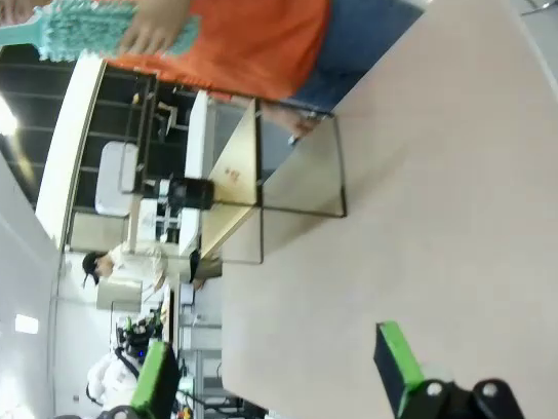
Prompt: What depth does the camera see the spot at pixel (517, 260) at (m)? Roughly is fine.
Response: 0.32 m

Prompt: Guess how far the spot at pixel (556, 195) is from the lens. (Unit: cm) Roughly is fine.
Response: 28 cm

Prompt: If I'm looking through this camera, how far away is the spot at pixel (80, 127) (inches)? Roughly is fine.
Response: 192 in

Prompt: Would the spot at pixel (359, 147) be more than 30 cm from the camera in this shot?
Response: yes

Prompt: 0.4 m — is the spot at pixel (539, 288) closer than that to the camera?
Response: yes

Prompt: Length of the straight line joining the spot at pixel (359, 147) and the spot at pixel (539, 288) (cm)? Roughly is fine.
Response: 47 cm

